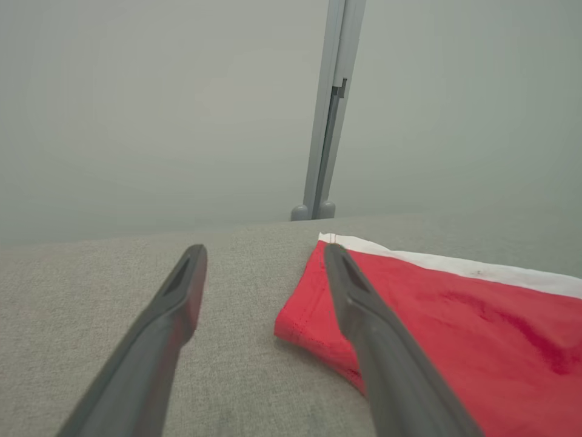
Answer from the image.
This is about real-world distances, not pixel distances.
- How far does the point at [265, 174] sit from the point at [560, 243]?
- 48.2 centimeters
- what is distance between the point at [94, 125] and the point at [53, 351]
- 42.6 centimeters
- What depth would a depth sensor at the camera report for the point at [139, 172]?
- 53.8 centimeters
